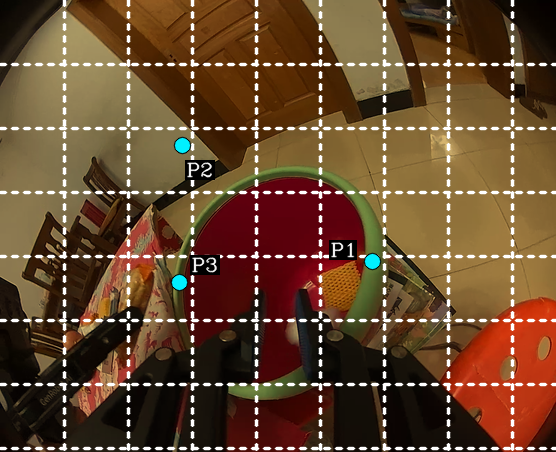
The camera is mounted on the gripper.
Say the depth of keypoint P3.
250 mm.

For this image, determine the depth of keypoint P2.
1301 mm.

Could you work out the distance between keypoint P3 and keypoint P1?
227 mm.

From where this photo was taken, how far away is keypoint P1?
130 mm.

